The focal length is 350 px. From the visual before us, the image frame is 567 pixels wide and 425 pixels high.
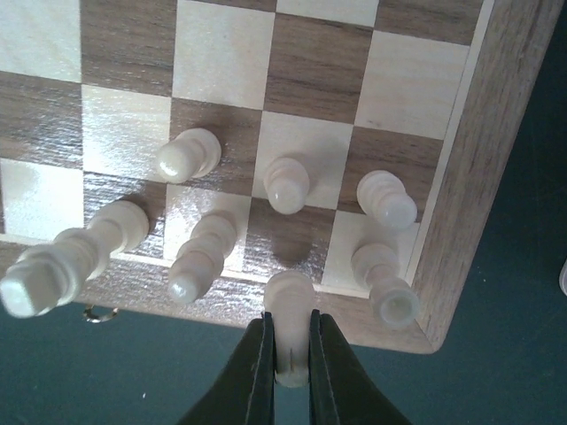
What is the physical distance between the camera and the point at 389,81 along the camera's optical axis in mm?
110

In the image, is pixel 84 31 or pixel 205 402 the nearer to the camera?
pixel 205 402

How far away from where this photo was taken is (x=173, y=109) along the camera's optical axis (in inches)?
4.54

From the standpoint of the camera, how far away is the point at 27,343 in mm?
174

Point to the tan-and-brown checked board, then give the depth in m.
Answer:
[452,177], 0.118 m

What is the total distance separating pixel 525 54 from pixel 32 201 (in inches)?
6.89

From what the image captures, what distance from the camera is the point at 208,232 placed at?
0.383ft

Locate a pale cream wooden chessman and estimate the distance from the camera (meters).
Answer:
(289, 297), 0.101 meters

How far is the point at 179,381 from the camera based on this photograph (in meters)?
0.178

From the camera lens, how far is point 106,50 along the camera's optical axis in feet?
0.363

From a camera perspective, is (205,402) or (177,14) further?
(177,14)

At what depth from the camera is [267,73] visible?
11.1 centimetres

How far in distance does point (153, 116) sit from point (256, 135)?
0.035 m

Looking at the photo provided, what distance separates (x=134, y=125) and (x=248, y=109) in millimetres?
40

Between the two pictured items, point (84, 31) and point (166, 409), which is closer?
point (84, 31)

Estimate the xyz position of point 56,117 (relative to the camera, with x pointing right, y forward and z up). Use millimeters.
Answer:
(-77, 118, 33)

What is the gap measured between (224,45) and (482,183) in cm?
9.8

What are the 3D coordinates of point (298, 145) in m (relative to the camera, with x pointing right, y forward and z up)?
(0.006, 0.117, 0.023)

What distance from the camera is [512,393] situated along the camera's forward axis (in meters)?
0.174
